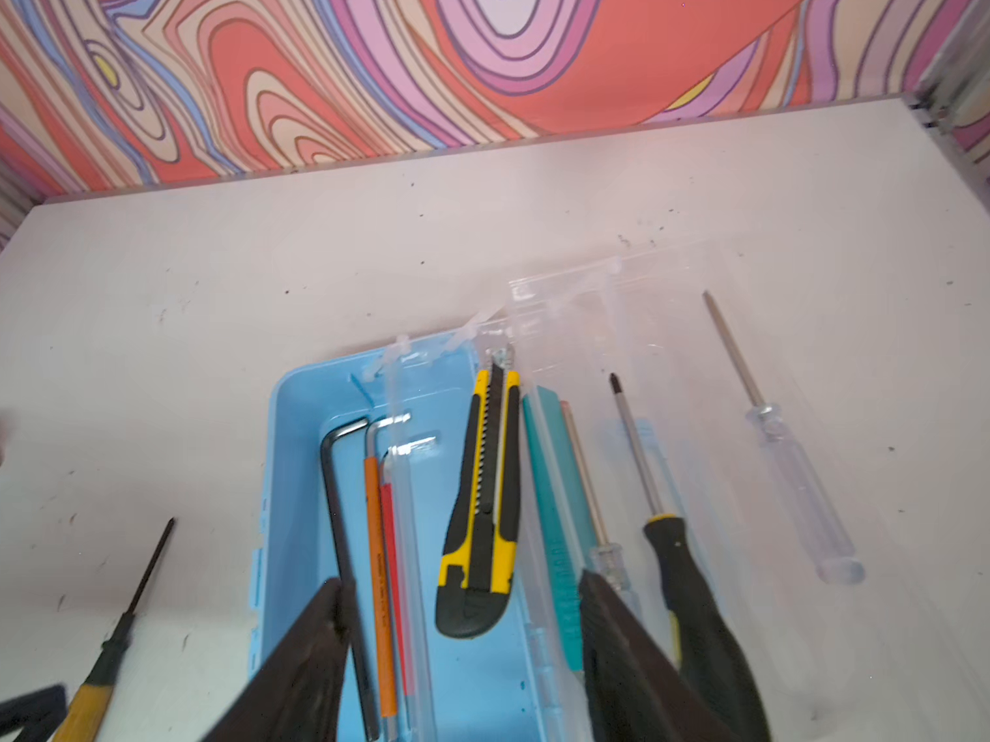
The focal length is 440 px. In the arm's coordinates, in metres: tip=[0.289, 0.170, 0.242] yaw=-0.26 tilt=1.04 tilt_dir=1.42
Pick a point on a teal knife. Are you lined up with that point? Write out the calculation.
Teal knife: pixel (556, 495)
Spot straight below the gripper: (504, 623)
Gap right in the image ≈ 0.031 m
Gap up in the image ≈ 0.054 m
Image right, in the arm's axes = (cos(yaw), sin(yaw)) = (cos(-0.26), sin(-0.26)) = (0.966, -0.257)
Image up, in the arm's axes = (-sin(yaw), cos(yaw)) = (0.257, 0.966)
Move = gap right * image right + gap up * image up = 0.031 * (0.966, -0.257) + 0.054 * (0.257, 0.966) = (0.044, 0.044) m
New position = tip + move = (0.289, 0.170) + (0.044, 0.044) = (0.333, 0.214) m
Length of the move = sqrt(0.044^2 + 0.044^2) = 0.062 m
Lined up (within 0.02 m)? 0.062 >= 0.02, so no
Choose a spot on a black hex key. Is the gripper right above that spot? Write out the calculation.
Black hex key: pixel (339, 501)
Spot straight below the gripper: (504, 623)
Gap right in the image ≈ -0.134 m
Gap up in the image ≈ 0.082 m
Image right, in the arm's axes = (cos(yaw), sin(yaw)) = (cos(-0.26), sin(-0.26)) = (0.966, -0.257)
Image up, in the arm's axes = (-sin(yaw), cos(yaw)) = (0.257, 0.966)
Move = gap right * image right + gap up * image up = -0.134 * (0.966, -0.257) + 0.082 * (0.257, 0.966) = (-0.108, 0.114) m
New position = tip + move = (0.289, 0.170) + (-0.108, 0.114) = (0.181, 0.284) m
Length of the move = sqrt((-0.108)^2 + 0.114^2) = 0.157 m
Lined up (within 0.02 m)? 0.157 >= 0.02, so no
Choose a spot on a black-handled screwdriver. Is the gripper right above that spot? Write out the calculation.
Black-handled screwdriver: pixel (667, 555)
Spot straight below the gripper: (504, 623)
Gap right in the image ≈ 0.075 m
Gap up in the image ≈ 0.022 m
Image right, in the arm's axes = (cos(yaw), sin(yaw)) = (cos(-0.26), sin(-0.26)) = (0.966, -0.257)
Image up, in the arm's axes = (-sin(yaw), cos(yaw)) = (0.257, 0.966)
Move = gap right * image right + gap up * image up = 0.075 * (0.966, -0.257) + 0.022 * (0.257, 0.966) = (0.078, 0.002) m
New position = tip + move = (0.289, 0.170) + (0.078, 0.002) = (0.367, 0.172) m
Length of the move = sqrt(0.078^2 + 0.002^2) = 0.078 m
Lined up (within 0.02 m)? 0.078 >= 0.02, so no
